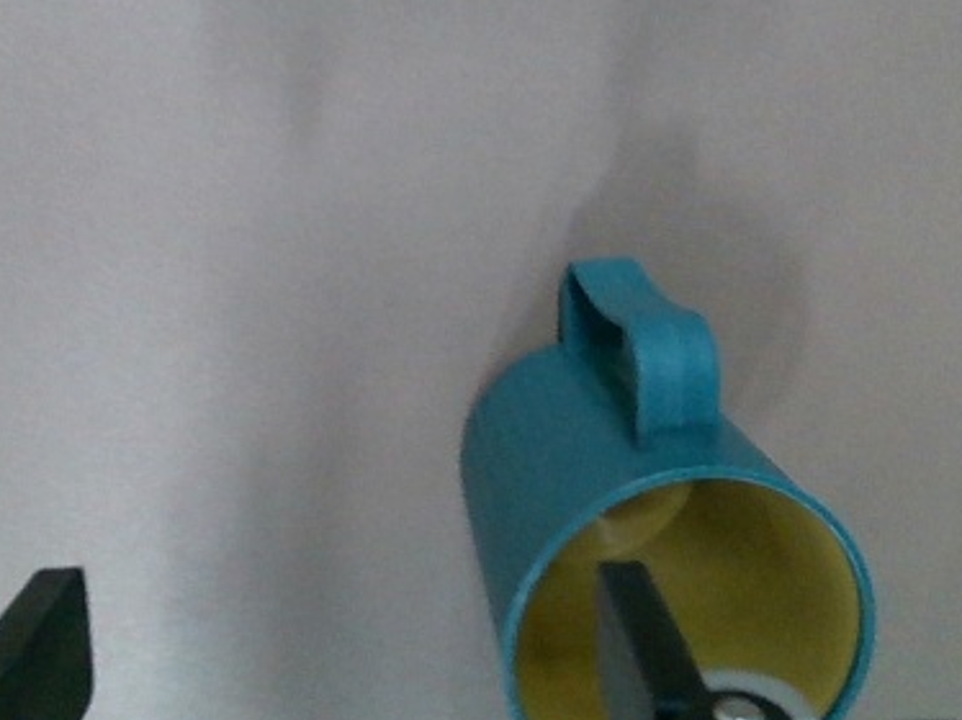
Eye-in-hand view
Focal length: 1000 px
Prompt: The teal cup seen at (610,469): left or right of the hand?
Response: right

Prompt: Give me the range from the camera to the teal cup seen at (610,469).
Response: 0.203 m

